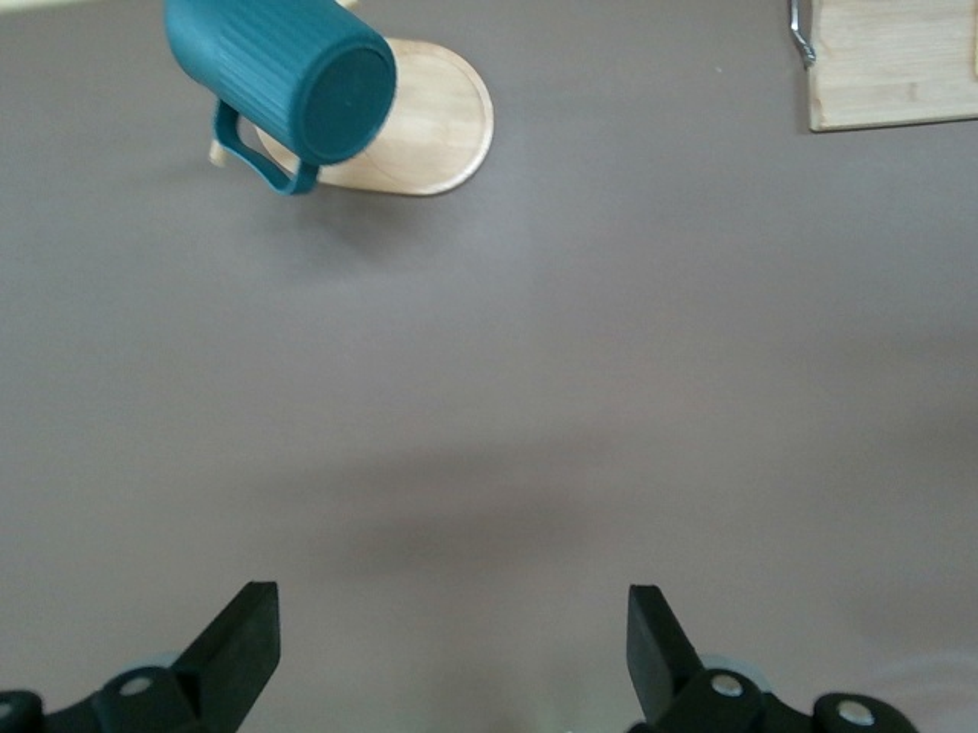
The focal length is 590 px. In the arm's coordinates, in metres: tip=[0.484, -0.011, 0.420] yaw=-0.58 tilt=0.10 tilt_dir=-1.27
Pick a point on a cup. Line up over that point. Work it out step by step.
Cup: pixel (297, 67)
Spot straight below the gripper: (451, 372)
Offset right in the picture ≈ -0.076 m
Offset up in the picture ≈ 0.200 m
Picture right, in the arm's axes = (cos(yaw), sin(yaw)) = (cos(-0.58), sin(-0.58)) = (0.836, -0.548)
Picture up, in the arm's axes = (-sin(yaw), cos(yaw)) = (0.548, 0.836)
Move = offset right * picture right + offset up * picture up = -0.076 * (0.836, -0.548) + 0.200 * (0.548, 0.836) = (0.046, 0.209) m
Target = tip + move = (0.484, -0.011) + (0.046, 0.209) = (0.530, 0.198) m
Distance to move = sqrt(0.046^2 + 0.209^2) = 0.214 m
Lined up before the move (within 0.02 m)? 0.214 >= 0.02, so no
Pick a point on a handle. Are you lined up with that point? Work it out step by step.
Handle: pixel (225, 125)
Spot straight below the gripper: (451, 372)
Offset right in the picture ≈ -0.148 m
Offset up in the picture ≈ 0.195 m
Picture right, in the arm's axes = (cos(yaw), sin(yaw)) = (cos(-0.58), sin(-0.58)) = (0.836, -0.548)
Picture up, in the arm's axes = (-sin(yaw), cos(yaw)) = (0.548, 0.836)
Move = offset right * picture right + offset up * picture up = -0.148 * (0.836, -0.548) + 0.195 * (0.548, 0.836) = (-0.017, 0.244) m
Target = tip + move = (0.484, -0.011) + (-0.017, 0.244) = (0.467, 0.233) m
Distance to move = sqrt((-0.017)^2 + 0.244^2) = 0.245 m
Lined up (within 0.02 m)? 0.245 >= 0.02, so no
